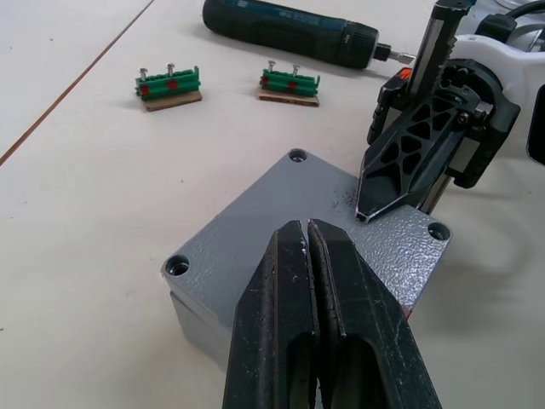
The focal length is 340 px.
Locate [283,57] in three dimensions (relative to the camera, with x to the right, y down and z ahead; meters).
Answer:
(0.010, -0.137, 0.316)

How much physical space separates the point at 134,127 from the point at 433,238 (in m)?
0.194

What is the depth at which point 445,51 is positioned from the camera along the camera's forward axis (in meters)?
0.143

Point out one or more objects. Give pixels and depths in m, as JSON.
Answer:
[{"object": "grey lid", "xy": [248, 242], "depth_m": 0.116}]

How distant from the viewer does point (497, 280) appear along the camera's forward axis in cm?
18.3

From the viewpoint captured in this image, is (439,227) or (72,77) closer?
(439,227)

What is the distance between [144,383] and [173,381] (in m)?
0.011

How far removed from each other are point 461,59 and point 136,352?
207 millimetres

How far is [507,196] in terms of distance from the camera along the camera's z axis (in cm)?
23.1

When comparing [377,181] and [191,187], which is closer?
[377,181]

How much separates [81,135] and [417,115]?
19.8 centimetres

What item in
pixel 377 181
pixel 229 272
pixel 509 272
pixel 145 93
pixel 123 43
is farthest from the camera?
pixel 123 43

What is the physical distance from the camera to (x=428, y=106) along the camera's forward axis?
149mm

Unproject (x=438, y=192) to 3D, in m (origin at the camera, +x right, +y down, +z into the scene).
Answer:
(0.086, -0.006, 0.175)

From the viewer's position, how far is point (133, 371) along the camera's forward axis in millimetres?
131

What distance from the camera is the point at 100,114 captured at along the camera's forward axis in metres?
0.229

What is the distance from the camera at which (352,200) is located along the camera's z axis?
0.127 metres

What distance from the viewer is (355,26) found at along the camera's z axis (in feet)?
0.978
